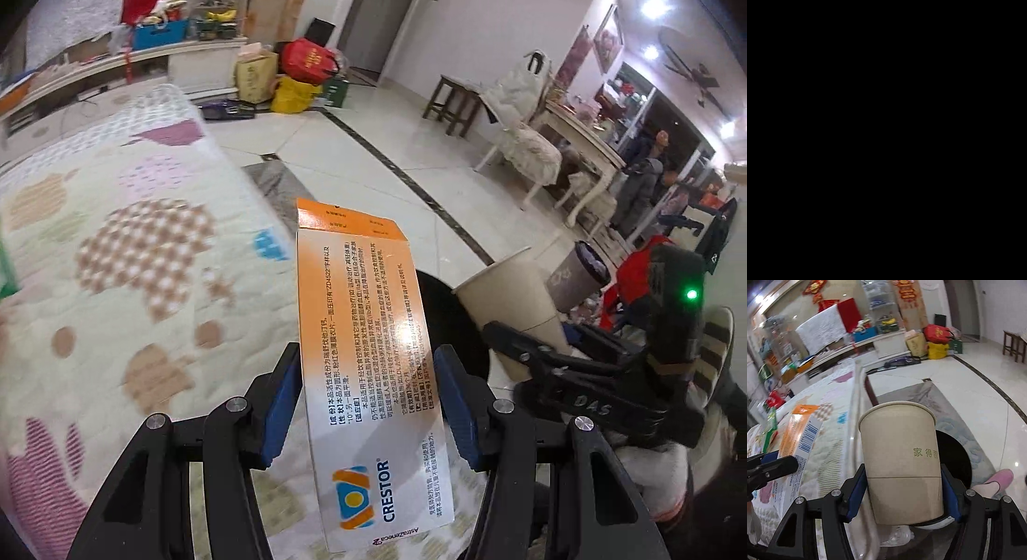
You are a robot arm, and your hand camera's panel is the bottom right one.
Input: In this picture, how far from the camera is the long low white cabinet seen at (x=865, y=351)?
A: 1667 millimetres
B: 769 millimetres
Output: A
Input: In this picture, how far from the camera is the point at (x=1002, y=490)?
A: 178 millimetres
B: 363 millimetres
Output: B
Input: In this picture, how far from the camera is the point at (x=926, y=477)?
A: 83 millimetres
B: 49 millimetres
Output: A
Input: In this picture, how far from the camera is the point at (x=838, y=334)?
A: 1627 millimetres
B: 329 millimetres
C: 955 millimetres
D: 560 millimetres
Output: A
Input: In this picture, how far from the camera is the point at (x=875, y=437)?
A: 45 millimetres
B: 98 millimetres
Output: B
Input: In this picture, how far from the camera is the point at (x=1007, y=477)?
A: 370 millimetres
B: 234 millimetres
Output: A
